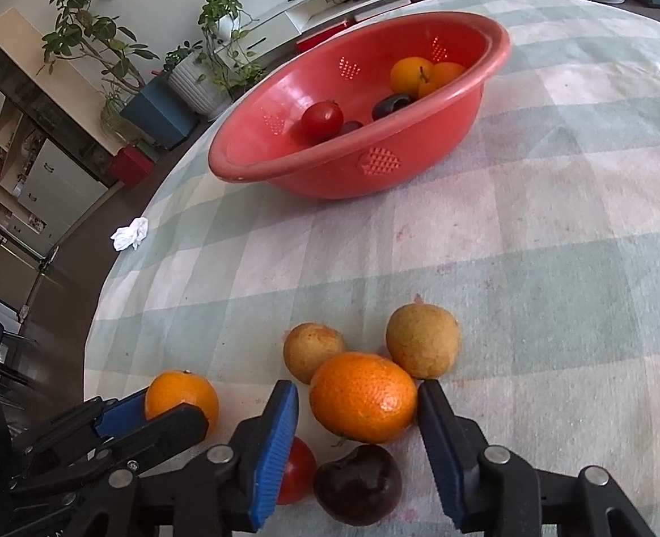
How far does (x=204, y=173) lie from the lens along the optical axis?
0.36 meters

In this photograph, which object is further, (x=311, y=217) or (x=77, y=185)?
(x=77, y=185)

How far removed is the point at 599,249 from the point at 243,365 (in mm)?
182

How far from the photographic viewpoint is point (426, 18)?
20.0 centimetres

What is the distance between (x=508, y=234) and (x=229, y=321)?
161 mm

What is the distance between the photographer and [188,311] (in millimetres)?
234

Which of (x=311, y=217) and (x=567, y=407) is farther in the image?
(x=311, y=217)

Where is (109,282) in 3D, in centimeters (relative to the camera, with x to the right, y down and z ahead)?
(-26.7, 1.1, 35.8)

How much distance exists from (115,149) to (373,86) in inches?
122.35

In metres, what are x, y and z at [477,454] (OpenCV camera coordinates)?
(0.037, 0.046, 0.072)

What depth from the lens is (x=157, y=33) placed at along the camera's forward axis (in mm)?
1813

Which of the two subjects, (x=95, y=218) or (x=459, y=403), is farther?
(x=95, y=218)

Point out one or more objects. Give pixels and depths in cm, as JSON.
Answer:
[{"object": "dark plum", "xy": [358, 482], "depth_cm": 9.4}, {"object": "tomato", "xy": [299, 468], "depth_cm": 11.1}, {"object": "tangerine", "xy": [363, 398], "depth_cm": 10.1}, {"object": "red basket", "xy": [353, 173], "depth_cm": 16.1}]

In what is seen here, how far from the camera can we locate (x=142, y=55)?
6.026 feet

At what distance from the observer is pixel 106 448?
0.10 metres

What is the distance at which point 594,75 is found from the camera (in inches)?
6.28

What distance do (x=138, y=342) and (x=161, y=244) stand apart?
0.11 meters

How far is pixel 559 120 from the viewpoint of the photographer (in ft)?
0.51
